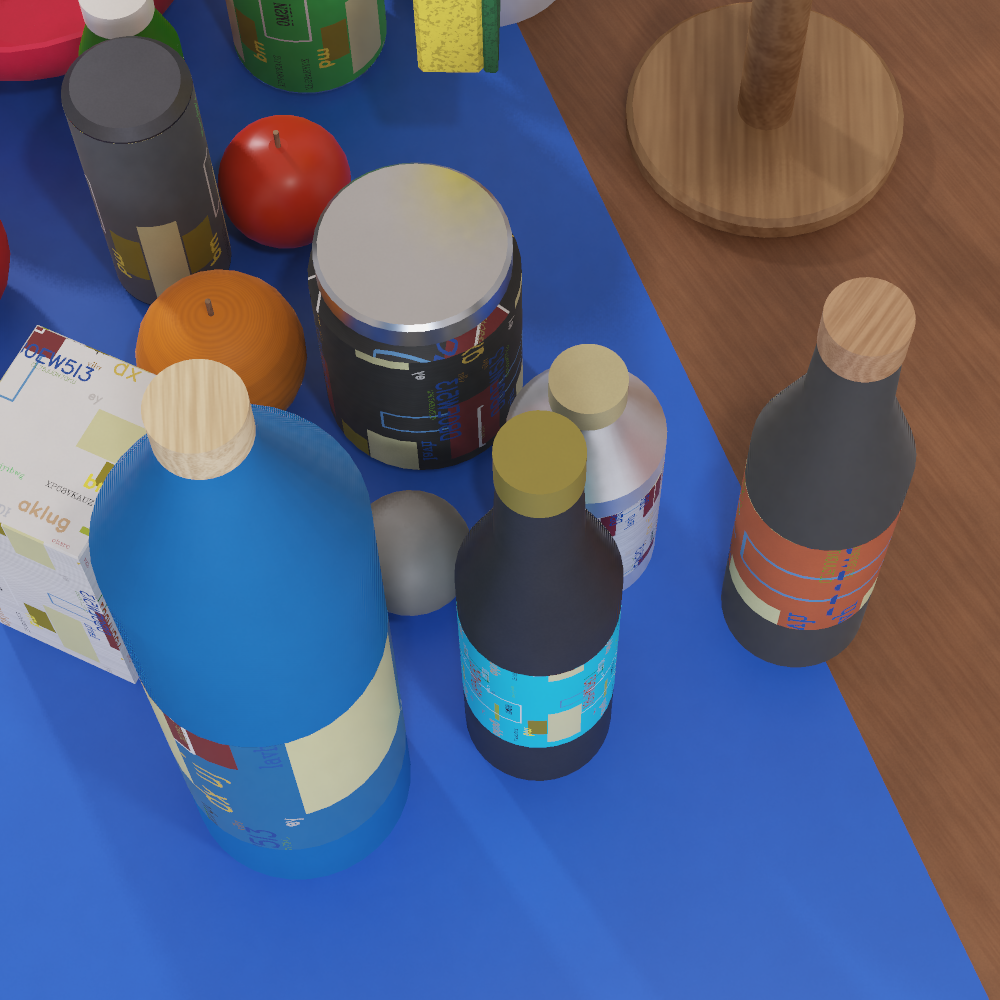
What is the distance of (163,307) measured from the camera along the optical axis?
90.1cm

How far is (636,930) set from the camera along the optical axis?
2.767ft

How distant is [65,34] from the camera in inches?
40.84

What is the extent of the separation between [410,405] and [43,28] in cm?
31.1

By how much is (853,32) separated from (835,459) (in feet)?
1.14

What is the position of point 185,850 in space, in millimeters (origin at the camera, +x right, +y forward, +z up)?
(-126, 860, -140)

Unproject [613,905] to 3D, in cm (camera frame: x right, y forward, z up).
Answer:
(4.5, 84.8, -16.0)

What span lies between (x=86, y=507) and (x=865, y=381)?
0.29 metres

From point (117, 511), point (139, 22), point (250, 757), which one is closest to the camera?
point (117, 511)

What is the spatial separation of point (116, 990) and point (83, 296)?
31.9 cm

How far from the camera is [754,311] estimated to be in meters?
0.97

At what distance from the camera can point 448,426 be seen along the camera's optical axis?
896mm

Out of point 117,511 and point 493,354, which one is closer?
point 117,511

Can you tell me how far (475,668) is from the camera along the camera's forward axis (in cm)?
79.1

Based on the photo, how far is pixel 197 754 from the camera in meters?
0.74

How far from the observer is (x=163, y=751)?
879 mm

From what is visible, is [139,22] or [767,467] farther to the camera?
[139,22]

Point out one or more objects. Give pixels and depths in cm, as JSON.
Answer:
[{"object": "bottle", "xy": [257, 622], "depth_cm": 63.9}, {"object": "can", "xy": [146, 162], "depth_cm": 86.9}]
